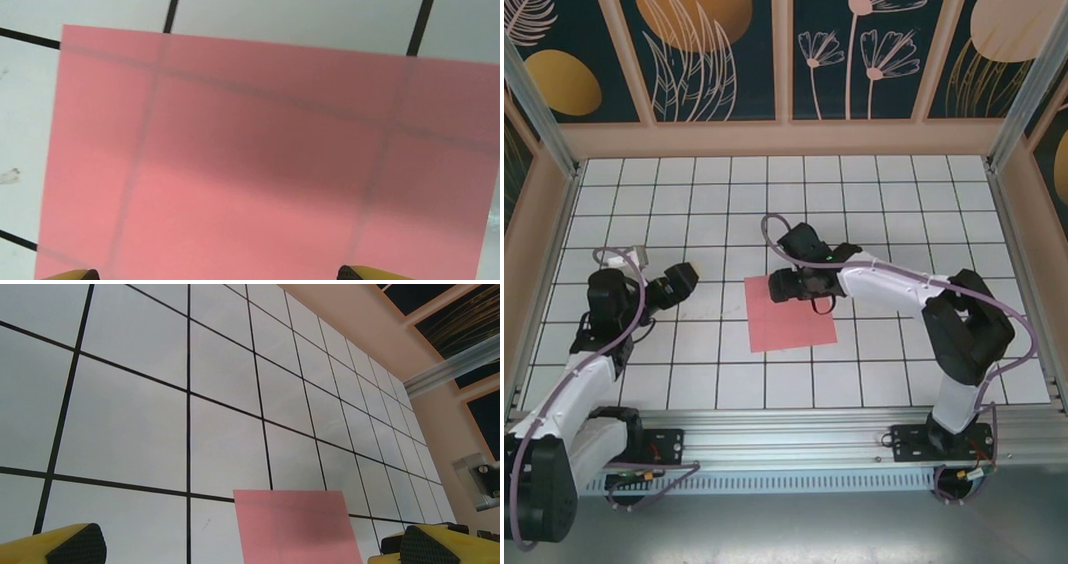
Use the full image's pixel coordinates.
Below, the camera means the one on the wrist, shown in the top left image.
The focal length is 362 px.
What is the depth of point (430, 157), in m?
0.137
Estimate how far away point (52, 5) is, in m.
0.172
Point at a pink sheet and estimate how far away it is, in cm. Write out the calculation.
Position in the image: (275, 177)
Opposite edges: (45, 192), (483, 235)
Size in pixels = √((483 − 45)² + (235 − 192)²) = 440 px
Physical size ≈ 18.9 cm
Depth = focal length × physical size ÷ size in pixels = 362 × 18.9 ÷ 440 = 15.5 cm
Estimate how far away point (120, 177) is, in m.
0.168
